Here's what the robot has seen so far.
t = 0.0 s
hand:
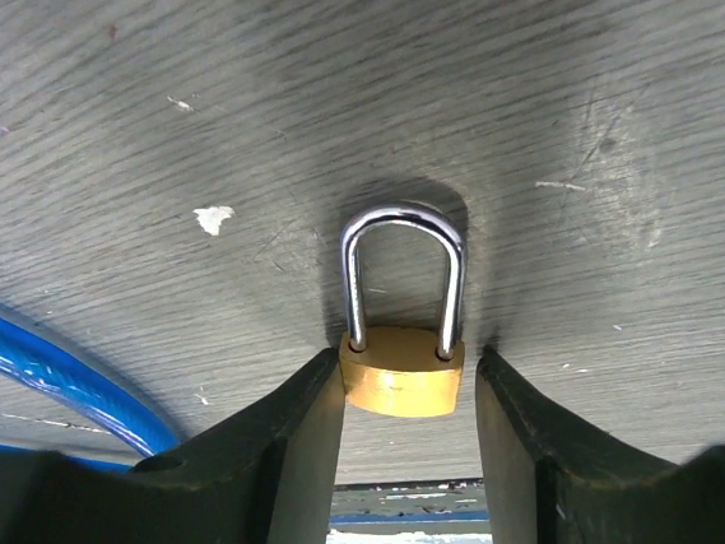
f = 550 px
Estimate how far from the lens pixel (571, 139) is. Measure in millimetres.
81 mm.
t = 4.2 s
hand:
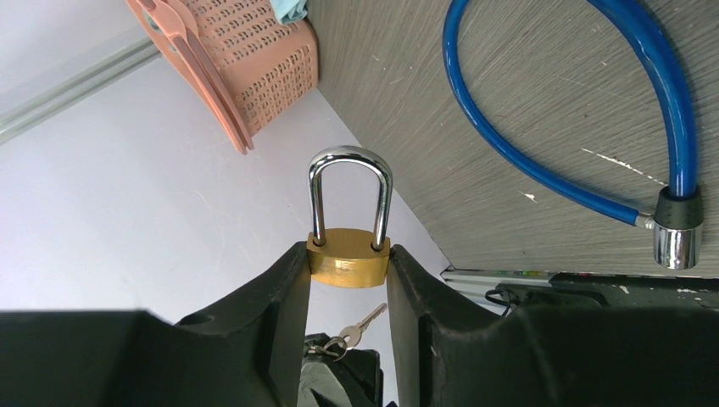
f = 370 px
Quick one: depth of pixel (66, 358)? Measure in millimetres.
31 mm.
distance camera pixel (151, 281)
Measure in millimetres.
675 mm.
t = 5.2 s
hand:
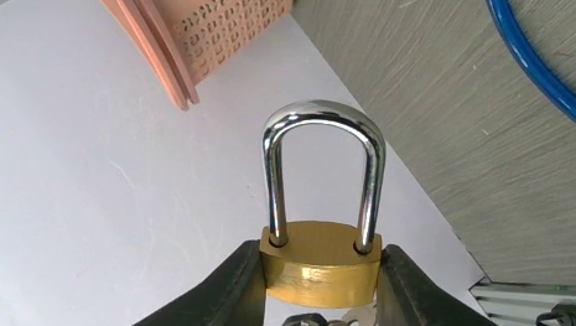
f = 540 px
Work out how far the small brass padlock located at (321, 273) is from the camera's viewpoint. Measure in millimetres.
134 mm.
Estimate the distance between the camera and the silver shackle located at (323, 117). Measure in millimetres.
116 mm.
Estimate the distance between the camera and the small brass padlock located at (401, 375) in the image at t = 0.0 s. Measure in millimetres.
132 mm.
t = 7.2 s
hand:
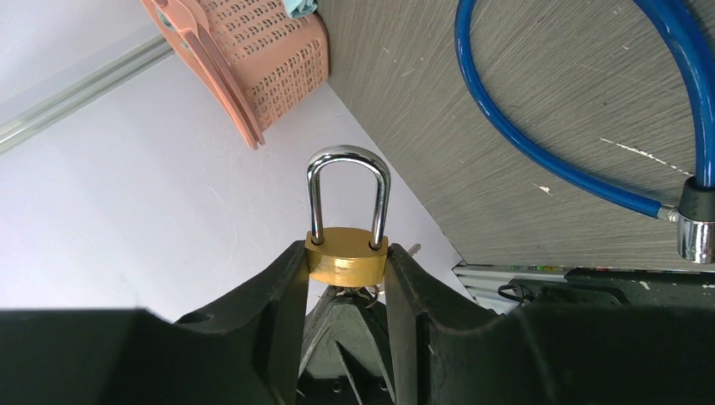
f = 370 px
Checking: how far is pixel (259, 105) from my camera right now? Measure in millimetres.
538 mm.
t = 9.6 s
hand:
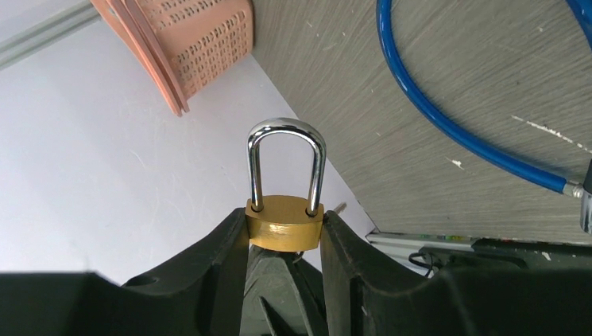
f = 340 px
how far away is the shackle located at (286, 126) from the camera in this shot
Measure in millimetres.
116 mm.
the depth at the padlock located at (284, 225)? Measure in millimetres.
135 mm.
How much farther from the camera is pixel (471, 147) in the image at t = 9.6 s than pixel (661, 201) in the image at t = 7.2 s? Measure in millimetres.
50 mm.
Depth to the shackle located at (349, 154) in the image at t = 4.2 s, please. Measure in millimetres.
115 mm.
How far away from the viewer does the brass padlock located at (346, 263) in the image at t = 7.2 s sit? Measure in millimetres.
138 mm.
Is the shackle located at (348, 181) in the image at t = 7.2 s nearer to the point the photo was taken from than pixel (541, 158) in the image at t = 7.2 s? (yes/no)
No.
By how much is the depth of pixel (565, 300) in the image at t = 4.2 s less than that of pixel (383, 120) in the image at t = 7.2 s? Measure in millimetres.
168 mm.
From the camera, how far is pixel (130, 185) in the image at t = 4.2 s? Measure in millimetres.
693 mm.
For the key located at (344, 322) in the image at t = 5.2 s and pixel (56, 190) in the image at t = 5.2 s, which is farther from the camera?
Pixel (56, 190) in the image at t = 5.2 s.
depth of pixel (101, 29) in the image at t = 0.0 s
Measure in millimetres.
78 mm.
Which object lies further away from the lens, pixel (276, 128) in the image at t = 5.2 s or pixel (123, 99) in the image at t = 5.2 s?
Pixel (123, 99) in the image at t = 5.2 s.
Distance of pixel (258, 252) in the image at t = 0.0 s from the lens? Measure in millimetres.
117 mm.
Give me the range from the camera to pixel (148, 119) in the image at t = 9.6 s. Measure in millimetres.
700 mm.
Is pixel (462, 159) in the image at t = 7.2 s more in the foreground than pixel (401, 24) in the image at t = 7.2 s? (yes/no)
No.
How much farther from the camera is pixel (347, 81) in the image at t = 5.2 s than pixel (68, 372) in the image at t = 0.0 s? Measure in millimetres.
510 mm.
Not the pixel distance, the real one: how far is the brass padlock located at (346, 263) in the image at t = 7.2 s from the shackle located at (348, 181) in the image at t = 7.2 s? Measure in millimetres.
618 mm.
